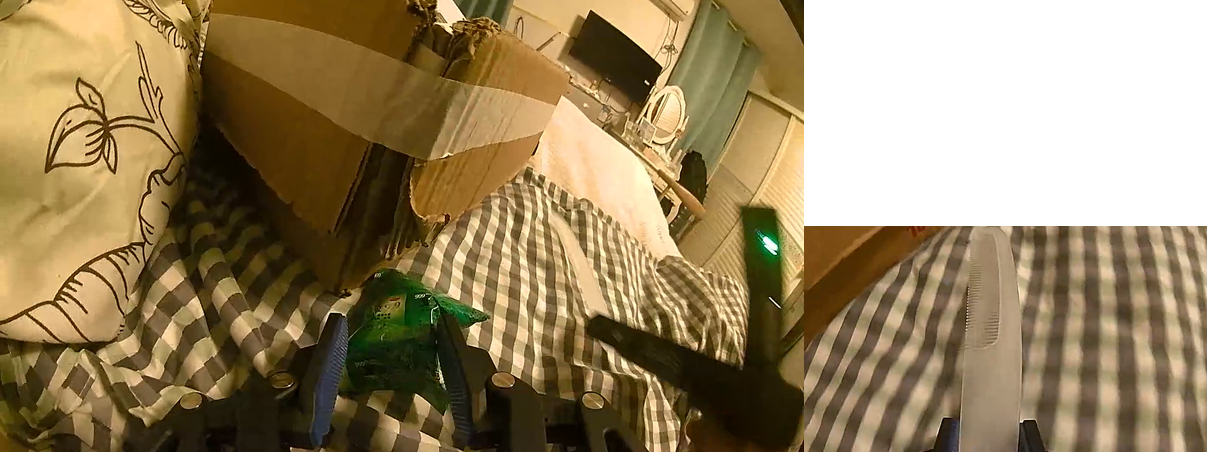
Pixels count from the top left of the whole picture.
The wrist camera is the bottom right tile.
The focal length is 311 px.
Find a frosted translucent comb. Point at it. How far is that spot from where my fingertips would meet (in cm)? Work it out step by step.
Where the fingertips would meet: at (991, 434), depth ≈ 12.9 cm
Frosted translucent comb: at (992, 313), depth ≈ 15.0 cm
Forward = object depth - fingertip depth = 15.0 - 12.9 = 2.1 cm
Right of the fingertips ≈ 0.1 cm
Down from the fingertips ≈ -5.4 cm
Straight-line distance = √(forward² + right² + down²) = √(2.1² + 0.1² + (-5.4)²) = 5.8 cm
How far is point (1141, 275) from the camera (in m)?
0.168
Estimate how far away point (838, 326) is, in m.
0.177
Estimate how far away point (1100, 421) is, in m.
0.132
